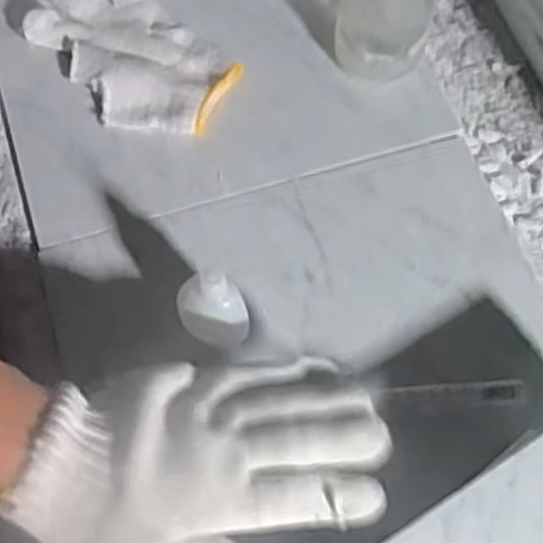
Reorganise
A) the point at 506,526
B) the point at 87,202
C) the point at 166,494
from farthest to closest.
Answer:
the point at 87,202 > the point at 506,526 > the point at 166,494

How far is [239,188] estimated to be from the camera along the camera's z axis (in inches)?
22.08

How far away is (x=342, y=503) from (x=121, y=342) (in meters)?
0.195

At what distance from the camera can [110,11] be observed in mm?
611

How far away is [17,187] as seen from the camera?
566 mm

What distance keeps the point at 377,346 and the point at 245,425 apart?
0.141 meters

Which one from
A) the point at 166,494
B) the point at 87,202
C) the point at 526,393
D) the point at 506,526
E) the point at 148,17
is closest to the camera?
the point at 166,494

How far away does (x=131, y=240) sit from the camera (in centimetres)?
54.3

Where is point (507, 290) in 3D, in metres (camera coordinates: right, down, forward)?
(0.151, 0.012, 0.539)

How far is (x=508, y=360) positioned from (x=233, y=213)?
7.77 inches

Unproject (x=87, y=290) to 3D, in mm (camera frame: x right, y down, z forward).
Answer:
(-118, 12, 529)

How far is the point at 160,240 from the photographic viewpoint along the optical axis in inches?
21.28

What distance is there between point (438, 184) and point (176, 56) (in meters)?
0.209

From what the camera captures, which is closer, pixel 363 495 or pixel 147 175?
pixel 363 495

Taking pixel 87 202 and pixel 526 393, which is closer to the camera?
pixel 526 393

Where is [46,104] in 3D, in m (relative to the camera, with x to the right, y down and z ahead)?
(-0.162, -0.120, 0.584)

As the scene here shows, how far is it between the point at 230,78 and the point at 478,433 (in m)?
0.292

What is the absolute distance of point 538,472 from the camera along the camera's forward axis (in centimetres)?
42.2

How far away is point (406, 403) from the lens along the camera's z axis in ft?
1.603

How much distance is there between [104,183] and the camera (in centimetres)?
55.6

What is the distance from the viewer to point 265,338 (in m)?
0.512

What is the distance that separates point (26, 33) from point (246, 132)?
184 millimetres

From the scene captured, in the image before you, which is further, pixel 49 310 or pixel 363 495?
pixel 49 310
